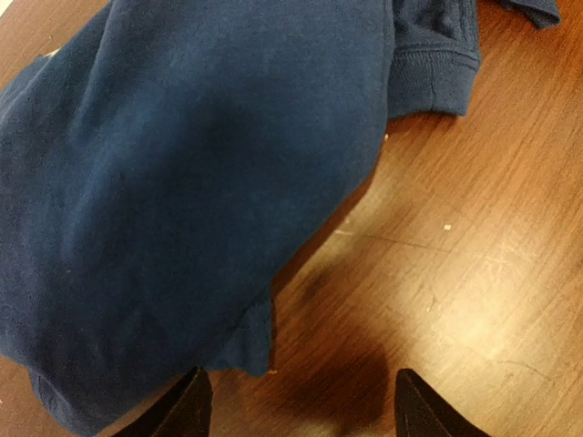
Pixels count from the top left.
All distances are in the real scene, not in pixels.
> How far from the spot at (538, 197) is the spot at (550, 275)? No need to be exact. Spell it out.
Three centimetres
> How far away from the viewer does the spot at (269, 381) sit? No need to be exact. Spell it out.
Eleven centimetres
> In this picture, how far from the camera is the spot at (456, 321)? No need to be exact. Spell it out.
Ten centimetres
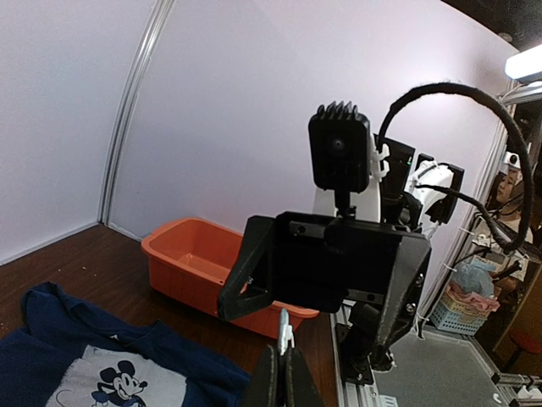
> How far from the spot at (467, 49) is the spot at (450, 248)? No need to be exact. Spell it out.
Fifty-seven centimetres
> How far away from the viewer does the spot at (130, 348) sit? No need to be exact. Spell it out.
Thirty-eight centimetres
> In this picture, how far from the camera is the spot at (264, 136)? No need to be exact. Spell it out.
Seventy-one centimetres
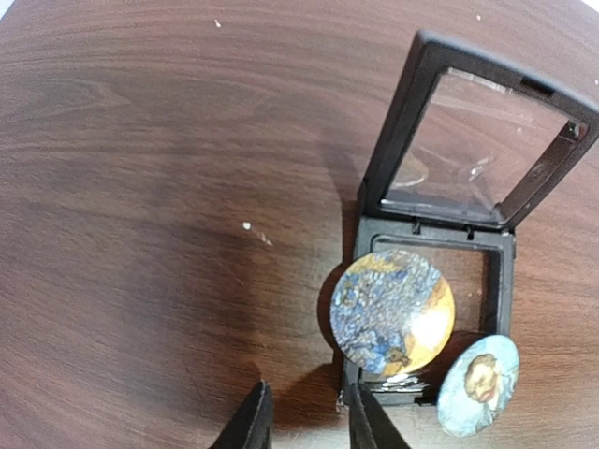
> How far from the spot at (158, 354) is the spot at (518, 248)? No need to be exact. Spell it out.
Sixteen centimetres
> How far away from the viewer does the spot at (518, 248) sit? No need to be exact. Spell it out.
Twelve centimetres
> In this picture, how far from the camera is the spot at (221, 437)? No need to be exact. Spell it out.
Six centimetres
